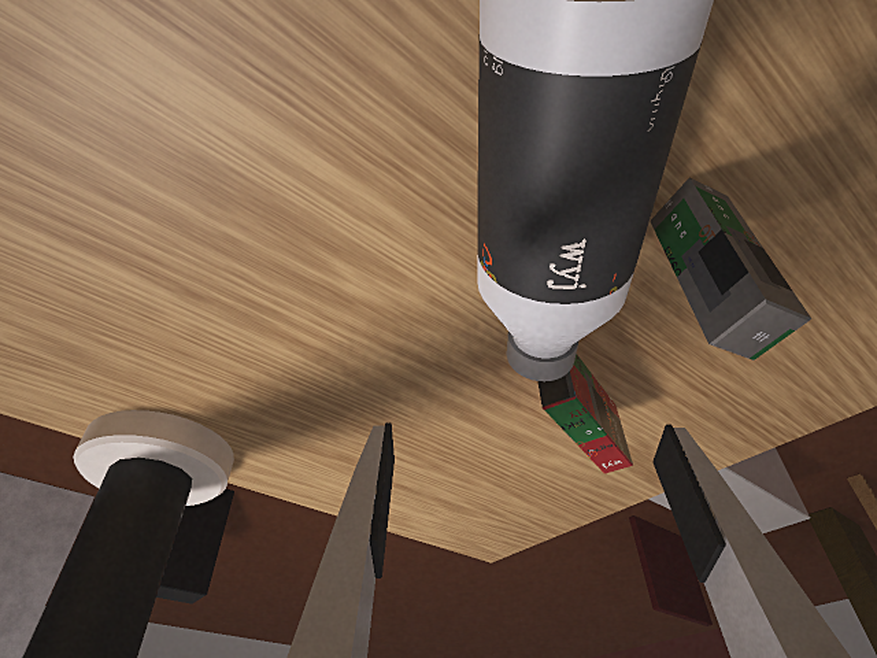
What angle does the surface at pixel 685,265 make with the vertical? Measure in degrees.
Approx. 0 degrees.
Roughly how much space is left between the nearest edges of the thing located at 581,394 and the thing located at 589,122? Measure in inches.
Approx. 0.7 inches.
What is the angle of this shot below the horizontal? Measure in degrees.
Approx. 43 degrees.
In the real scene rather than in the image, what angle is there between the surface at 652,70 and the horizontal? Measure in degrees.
Approx. 21 degrees.
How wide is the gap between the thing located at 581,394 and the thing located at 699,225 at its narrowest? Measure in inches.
Approx. 2.8 inches.
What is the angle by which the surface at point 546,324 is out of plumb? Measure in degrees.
Approx. 76 degrees.
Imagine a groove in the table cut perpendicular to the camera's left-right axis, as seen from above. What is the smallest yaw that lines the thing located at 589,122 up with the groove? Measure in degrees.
Approx. 2 degrees.
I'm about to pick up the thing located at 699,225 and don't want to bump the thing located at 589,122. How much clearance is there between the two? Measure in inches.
Approx. 0.6 inches.
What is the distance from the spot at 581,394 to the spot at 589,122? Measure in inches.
Approx. 6.0 inches.
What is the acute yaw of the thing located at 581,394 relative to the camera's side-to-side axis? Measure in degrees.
Approx. 56 degrees.
